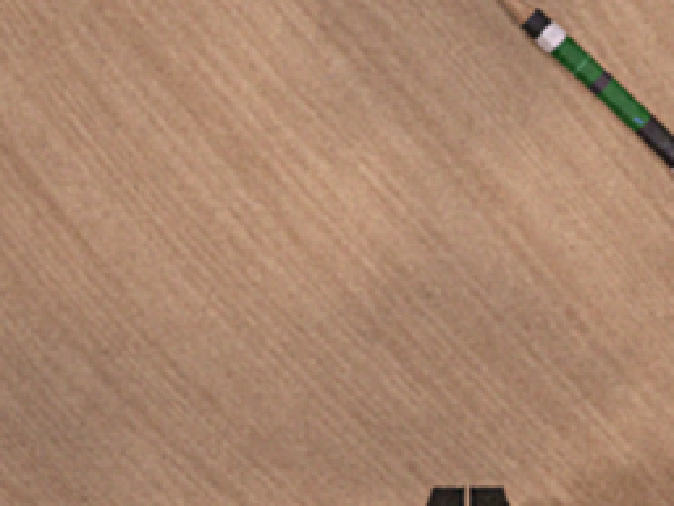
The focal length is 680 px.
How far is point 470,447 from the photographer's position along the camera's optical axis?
7.92 inches

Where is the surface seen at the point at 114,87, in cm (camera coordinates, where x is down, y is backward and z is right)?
(-4.8, -19.5, -6.8)

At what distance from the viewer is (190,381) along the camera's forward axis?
0.700ft

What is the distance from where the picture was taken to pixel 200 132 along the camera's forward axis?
0.632 ft

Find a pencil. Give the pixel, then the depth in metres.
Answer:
(651, 135), 0.162 metres

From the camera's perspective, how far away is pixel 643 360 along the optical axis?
0.605 feet

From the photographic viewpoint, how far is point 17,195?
210 millimetres

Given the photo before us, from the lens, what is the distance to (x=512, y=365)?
19.2 cm

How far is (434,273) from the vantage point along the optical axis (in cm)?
19.0

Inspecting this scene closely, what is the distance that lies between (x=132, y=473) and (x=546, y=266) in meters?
0.158

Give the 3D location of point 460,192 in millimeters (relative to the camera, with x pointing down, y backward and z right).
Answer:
(-16, -183, 33)

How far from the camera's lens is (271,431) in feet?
0.697
